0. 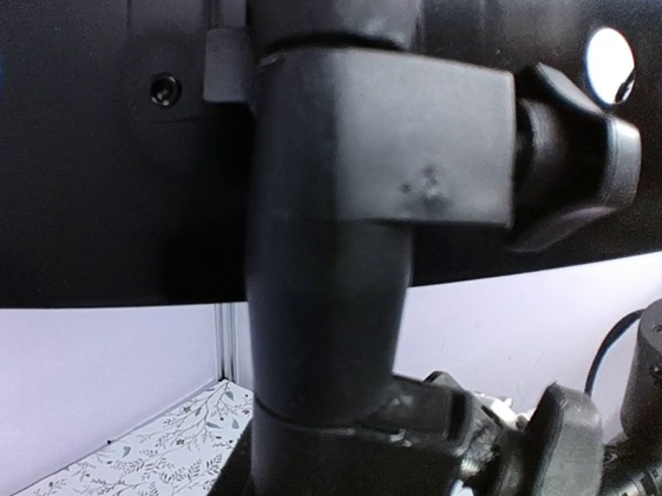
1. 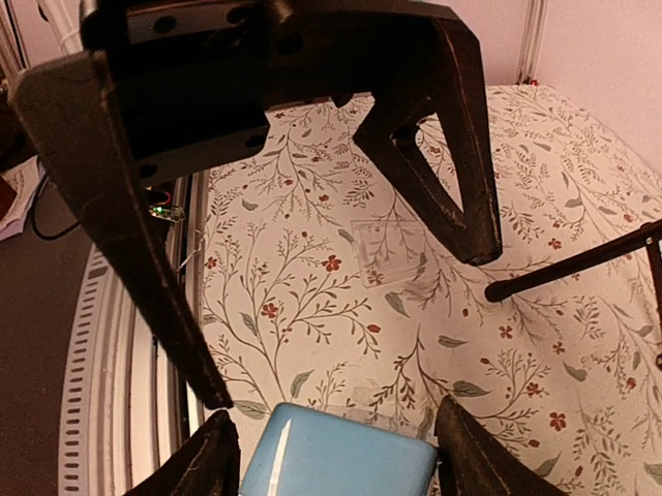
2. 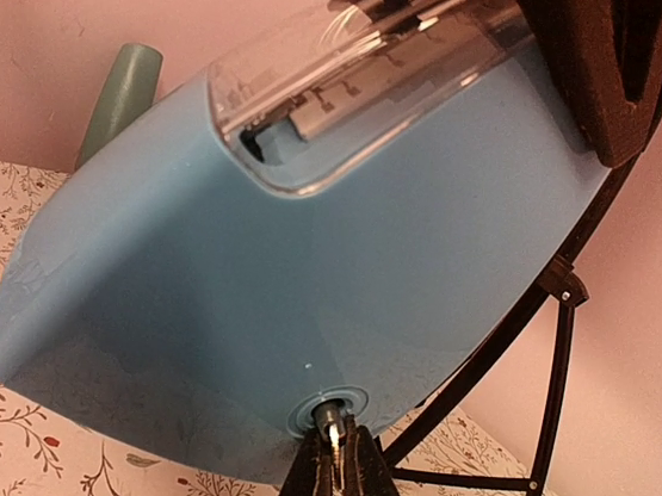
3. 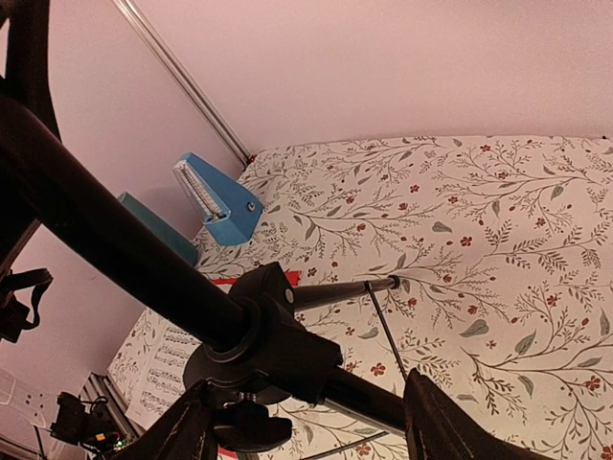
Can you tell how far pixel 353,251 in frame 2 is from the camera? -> 0.068 metres
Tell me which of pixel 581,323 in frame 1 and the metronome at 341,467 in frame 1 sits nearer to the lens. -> the metronome at 341,467 in frame 1
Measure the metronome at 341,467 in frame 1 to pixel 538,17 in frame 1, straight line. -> 0.843 metres
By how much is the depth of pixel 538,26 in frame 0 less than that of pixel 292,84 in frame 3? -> 0.574 metres
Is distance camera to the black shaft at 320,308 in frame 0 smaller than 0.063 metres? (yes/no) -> yes
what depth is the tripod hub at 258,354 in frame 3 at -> 0.106 metres
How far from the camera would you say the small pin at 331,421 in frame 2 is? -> 0.086 metres
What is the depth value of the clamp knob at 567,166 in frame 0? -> 0.050 metres
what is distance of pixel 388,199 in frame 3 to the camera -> 0.524 metres
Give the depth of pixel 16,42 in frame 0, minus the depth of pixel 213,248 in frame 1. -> -0.313 metres
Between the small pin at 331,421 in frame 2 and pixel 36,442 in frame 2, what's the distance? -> 0.251 metres
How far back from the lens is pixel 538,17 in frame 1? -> 0.551 metres
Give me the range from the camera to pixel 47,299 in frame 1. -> 0.337 metres
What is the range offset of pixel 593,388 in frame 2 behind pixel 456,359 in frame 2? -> 0.407 metres
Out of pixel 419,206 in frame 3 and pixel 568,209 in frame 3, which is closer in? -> pixel 568,209 in frame 3
